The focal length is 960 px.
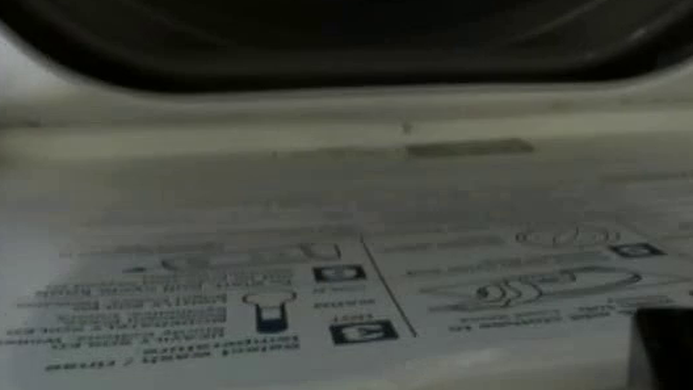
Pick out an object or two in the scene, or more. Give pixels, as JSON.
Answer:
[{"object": "printed label", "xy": [555, 277]}]

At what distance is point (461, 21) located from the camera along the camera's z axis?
0.629 metres

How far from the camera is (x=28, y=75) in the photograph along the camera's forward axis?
0.542 meters

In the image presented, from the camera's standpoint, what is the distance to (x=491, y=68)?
2.059 feet

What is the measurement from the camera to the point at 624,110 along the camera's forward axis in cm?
60.5

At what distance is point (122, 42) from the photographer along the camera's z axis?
0.586 m

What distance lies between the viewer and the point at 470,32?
635 mm
